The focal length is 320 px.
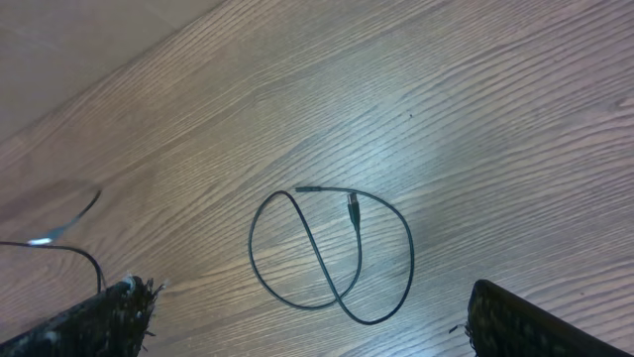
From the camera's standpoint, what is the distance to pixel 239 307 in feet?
1.568

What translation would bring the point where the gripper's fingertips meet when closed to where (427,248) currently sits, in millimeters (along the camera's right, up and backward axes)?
(146, -57, -318)

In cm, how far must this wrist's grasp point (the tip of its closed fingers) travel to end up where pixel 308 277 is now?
37.3

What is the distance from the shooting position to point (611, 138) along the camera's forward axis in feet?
1.197

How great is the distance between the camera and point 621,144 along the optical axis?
36.2cm

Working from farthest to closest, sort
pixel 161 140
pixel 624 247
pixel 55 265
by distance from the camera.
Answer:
1. pixel 55 265
2. pixel 161 140
3. pixel 624 247

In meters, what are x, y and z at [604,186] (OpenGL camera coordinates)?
(0.334, -0.011, -0.365)

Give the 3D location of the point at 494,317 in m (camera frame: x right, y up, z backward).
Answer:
(0.046, -0.036, -0.082)

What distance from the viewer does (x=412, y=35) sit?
425 millimetres

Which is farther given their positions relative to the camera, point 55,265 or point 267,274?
point 55,265

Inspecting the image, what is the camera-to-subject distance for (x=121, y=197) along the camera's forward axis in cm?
53.8

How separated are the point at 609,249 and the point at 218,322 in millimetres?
517

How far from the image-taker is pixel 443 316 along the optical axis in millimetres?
406

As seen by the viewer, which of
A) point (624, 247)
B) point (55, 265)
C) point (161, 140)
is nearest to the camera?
point (624, 247)

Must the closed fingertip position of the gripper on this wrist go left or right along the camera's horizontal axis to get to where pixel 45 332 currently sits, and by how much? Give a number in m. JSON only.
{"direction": "left", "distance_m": 0.052}

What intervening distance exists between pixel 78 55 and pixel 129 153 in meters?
0.163

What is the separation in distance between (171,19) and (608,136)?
607 mm

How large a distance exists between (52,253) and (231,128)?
413mm

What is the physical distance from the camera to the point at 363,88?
0.439 m

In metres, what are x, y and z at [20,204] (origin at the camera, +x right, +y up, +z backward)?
(-0.552, -0.052, -0.597)

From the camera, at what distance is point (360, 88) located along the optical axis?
44.1 cm

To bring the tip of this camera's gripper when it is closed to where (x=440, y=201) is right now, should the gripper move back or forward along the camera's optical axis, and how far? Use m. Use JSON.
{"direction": "forward", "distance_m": 0.316}

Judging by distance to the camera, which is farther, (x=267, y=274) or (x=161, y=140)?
(x=161, y=140)

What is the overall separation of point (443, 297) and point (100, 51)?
0.617 metres

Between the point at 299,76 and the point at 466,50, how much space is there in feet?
0.730

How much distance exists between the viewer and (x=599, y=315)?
0.364 m
